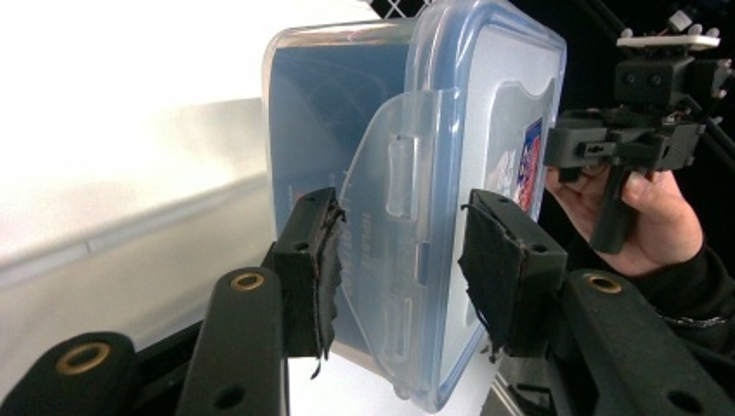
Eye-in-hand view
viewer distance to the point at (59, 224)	273 millimeters
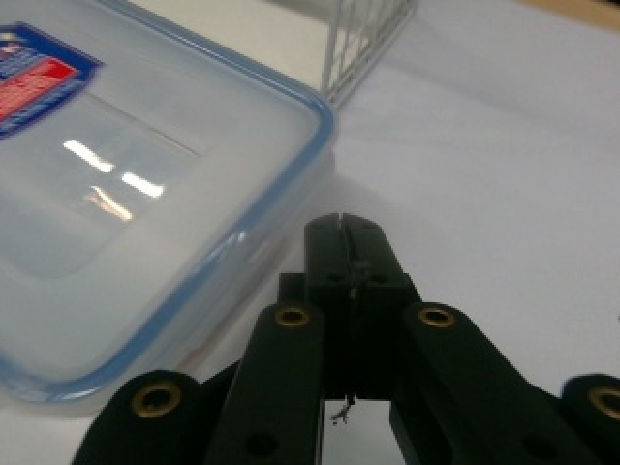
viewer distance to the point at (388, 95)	255 millimeters
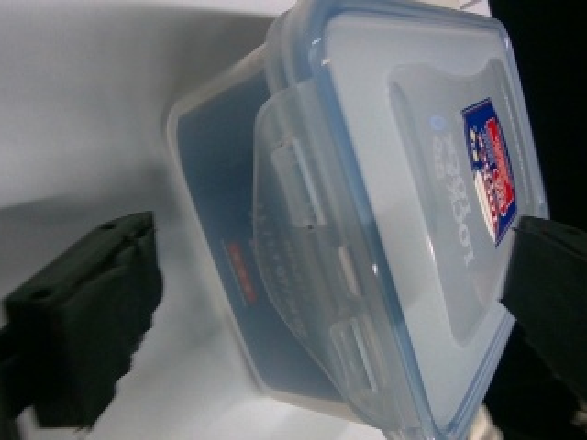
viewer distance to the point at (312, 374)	119 millimeters
